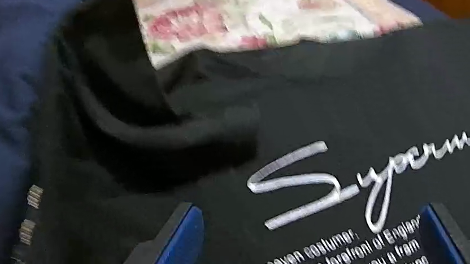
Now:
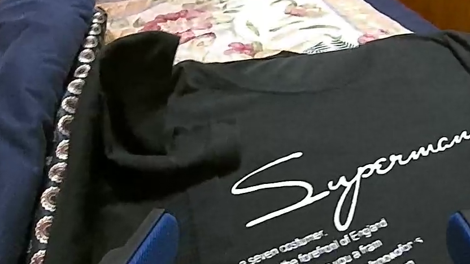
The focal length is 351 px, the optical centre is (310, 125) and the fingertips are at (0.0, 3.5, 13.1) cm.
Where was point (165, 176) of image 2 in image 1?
[176, 169]
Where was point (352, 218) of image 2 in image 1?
[385, 216]
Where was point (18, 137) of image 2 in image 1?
[9, 128]
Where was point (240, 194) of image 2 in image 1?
[258, 191]
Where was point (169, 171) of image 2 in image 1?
[180, 164]
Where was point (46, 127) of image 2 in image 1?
[39, 116]
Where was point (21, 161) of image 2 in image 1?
[10, 155]
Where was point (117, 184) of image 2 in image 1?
[121, 180]
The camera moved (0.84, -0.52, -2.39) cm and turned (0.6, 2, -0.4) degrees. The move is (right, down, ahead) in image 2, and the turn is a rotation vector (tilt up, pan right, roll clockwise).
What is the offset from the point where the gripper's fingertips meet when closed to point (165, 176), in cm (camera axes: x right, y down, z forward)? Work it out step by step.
Same point in image 1: (176, 169)
Lens distortion: too large to triangulate
Estimated depth ≈ 21.2 cm
Right of the camera ≈ -9.4 cm
Down from the camera ≈ 3.3 cm
From the fingertips = (right, down, depth) − fingertips = (-9.4, 3.3, 21.2) − (0.0, 3.5, 13.1) = (-9.4, -0.2, 8.1) cm
Between the fingers? no
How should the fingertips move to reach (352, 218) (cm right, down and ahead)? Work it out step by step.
Same point in image 1: (385, 216)
Lens distortion: too large to triangulate
Estimated depth ≈ 21.0 cm
Right of the camera ≈ 2.6 cm
Down from the camera ≈ 5.7 cm
From the fingertips = (right, down, depth) − fingertips = (2.6, 5.7, 21.0) − (0.0, 3.5, 13.1) = (2.6, 2.2, 7.9) cm
Between the fingers? no
